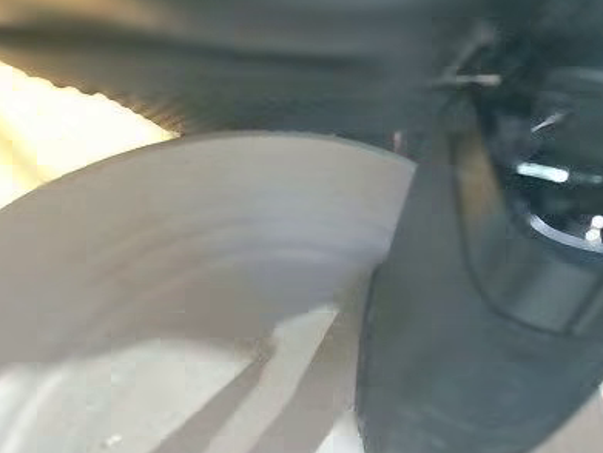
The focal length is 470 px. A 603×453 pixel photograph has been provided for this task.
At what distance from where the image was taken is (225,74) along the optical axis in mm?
68

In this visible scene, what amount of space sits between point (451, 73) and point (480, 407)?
0.04 m

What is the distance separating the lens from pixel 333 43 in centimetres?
6.2

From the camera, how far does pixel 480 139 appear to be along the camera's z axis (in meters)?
0.04

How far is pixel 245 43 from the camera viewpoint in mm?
64

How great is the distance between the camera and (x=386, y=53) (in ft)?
0.20

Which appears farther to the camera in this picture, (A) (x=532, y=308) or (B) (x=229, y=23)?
(B) (x=229, y=23)

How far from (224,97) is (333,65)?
0.02 meters

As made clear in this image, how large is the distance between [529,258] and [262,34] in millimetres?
44

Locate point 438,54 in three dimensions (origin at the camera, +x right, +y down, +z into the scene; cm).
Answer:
(1.8, -2.2, 6.1)

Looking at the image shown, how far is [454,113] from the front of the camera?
0.05 meters

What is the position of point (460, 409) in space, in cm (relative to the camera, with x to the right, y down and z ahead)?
(1.9, 2.2, 5.3)

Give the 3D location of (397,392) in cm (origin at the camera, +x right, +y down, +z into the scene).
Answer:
(1.3, 2.2, 5.9)

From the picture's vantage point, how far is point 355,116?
0.07 m

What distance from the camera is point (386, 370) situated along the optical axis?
60mm

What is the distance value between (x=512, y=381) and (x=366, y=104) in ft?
0.13

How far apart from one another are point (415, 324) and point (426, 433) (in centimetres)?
1.8

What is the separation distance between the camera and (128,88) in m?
0.07

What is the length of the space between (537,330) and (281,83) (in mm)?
46

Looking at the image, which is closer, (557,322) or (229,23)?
(557,322)
